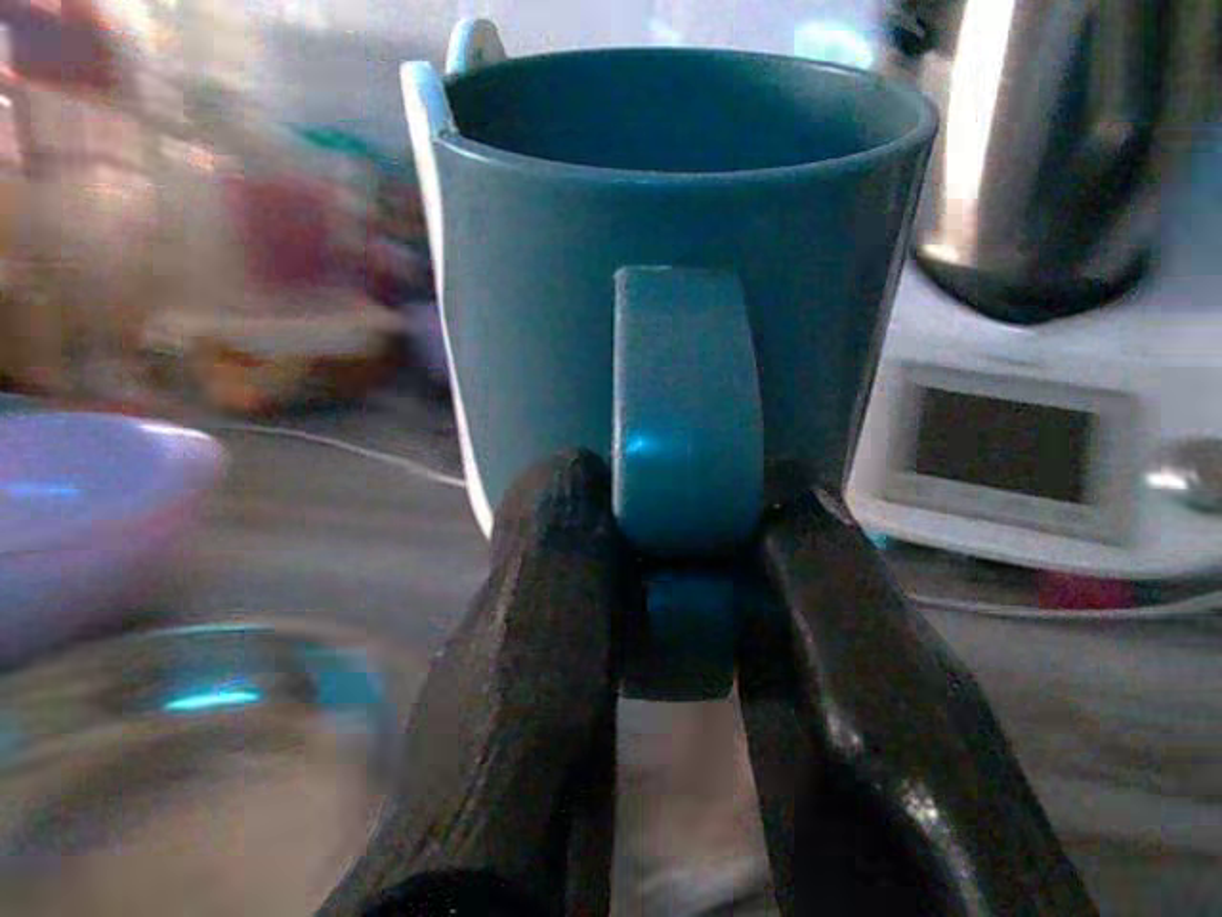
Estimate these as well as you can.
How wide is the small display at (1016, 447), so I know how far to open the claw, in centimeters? 4.9 centimeters
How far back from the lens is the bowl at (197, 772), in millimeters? 242 millimeters
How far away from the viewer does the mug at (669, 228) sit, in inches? 3.7 inches
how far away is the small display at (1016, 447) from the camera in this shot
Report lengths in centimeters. 41.0 centimeters
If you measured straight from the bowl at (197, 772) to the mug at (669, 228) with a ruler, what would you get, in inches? 9.4 inches
